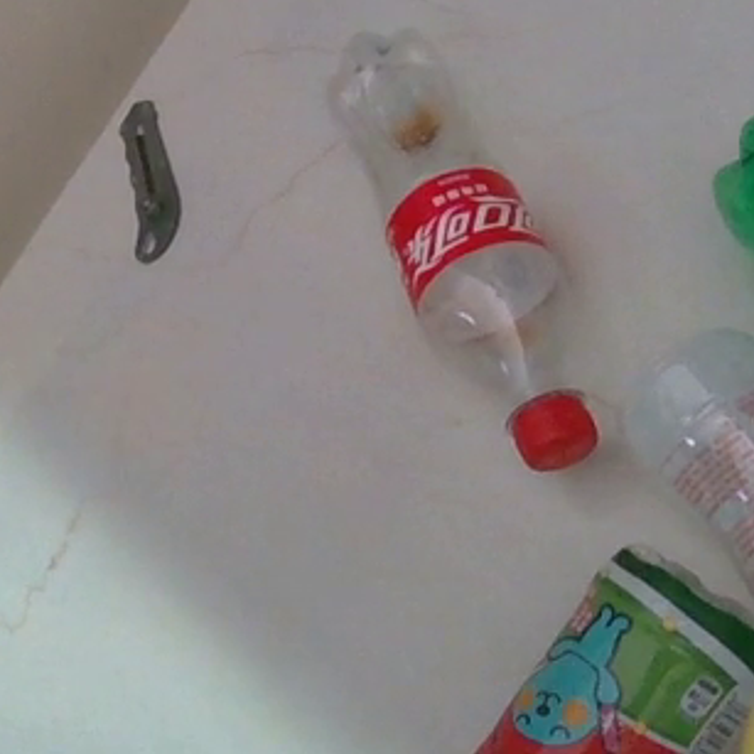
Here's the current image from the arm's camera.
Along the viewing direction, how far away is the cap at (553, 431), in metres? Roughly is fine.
The cap at (553, 431) lies at roughly 0.36 m from the camera.
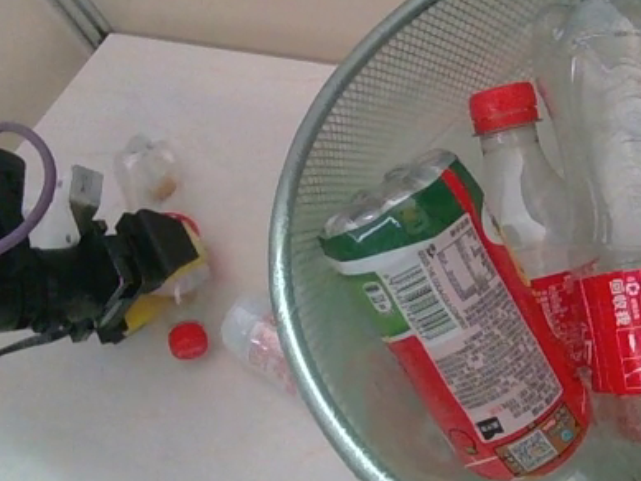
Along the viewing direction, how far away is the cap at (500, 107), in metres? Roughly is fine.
The cap at (500, 107) lies at roughly 0.29 m from the camera.
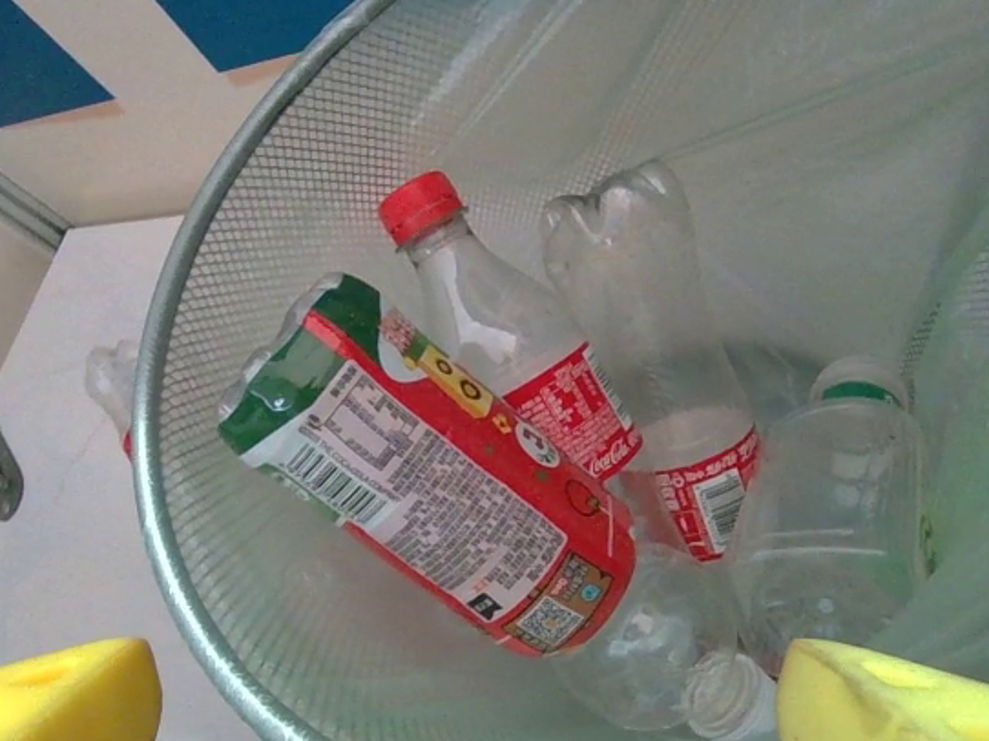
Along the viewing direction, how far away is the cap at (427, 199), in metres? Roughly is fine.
The cap at (427, 199) lies at roughly 0.26 m from the camera.
